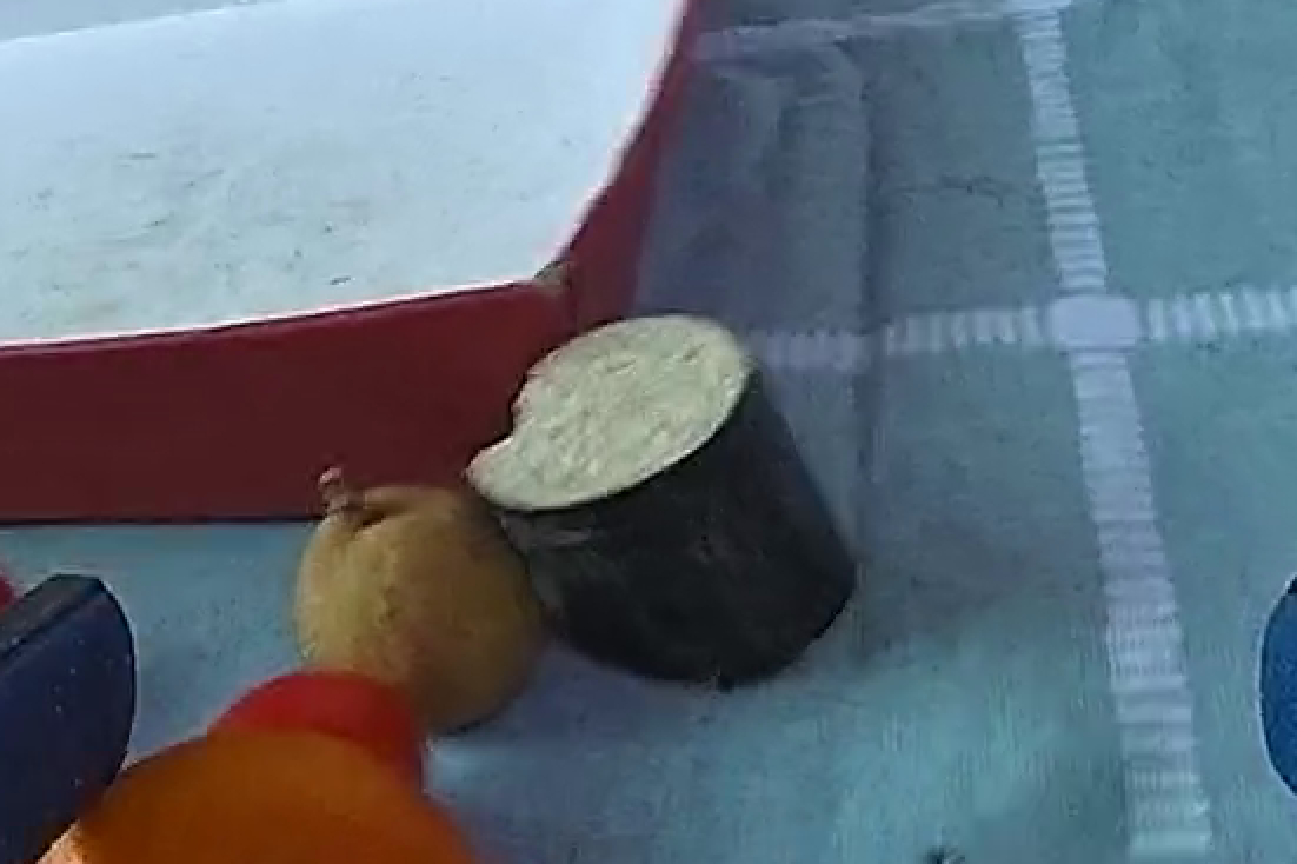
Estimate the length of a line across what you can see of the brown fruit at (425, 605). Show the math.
Physical size ≈ 2.9 cm
Edge pixels: (292, 603), (542, 608)
Size in pixels = sqrt((542 - 292)^2 + (608 - 603)^2) = 250 px
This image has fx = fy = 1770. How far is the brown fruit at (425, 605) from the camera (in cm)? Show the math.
Depth = focal length * physical size / size in pixels = 1770 * 2.9 / 250 = 20.5 cm
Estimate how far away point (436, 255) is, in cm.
29.2
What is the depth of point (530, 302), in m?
0.214
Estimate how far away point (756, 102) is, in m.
0.322
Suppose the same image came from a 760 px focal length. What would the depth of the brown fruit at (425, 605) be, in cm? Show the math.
Depth = focal length * physical size / size in pixels = 760 * 2.9 / 250 = 8.8 cm
